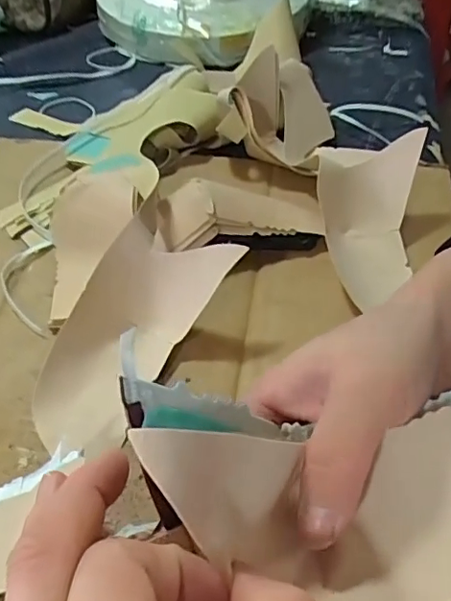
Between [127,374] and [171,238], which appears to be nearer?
[127,374]

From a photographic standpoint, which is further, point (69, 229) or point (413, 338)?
point (69, 229)

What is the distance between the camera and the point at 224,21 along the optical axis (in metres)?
0.573

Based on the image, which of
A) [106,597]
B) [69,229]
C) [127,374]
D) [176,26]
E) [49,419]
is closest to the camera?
[106,597]

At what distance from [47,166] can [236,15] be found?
264mm

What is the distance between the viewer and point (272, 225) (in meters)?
0.376

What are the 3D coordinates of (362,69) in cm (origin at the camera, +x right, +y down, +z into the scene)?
(14.5, -24.2, 59.6)

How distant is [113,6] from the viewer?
1.955ft

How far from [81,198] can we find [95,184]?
13mm

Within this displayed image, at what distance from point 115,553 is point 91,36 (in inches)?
24.90

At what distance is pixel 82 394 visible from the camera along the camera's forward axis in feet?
1.013

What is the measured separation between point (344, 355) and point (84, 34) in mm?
590

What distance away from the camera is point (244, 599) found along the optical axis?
135mm

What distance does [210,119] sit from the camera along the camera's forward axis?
0.473m

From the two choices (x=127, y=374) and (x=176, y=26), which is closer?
(x=127, y=374)

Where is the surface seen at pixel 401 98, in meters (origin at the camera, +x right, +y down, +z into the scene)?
(0.170, -0.193, 0.541)

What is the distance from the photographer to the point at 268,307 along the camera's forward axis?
14.13 inches

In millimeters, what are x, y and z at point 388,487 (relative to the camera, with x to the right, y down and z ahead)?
(57, 65, 184)

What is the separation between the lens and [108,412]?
11.74 inches

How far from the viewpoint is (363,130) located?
1.620 ft

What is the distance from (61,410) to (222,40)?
42.6 centimetres

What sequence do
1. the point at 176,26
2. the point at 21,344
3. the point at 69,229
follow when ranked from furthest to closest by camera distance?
the point at 176,26 → the point at 69,229 → the point at 21,344

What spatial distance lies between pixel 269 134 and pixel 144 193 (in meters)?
0.161
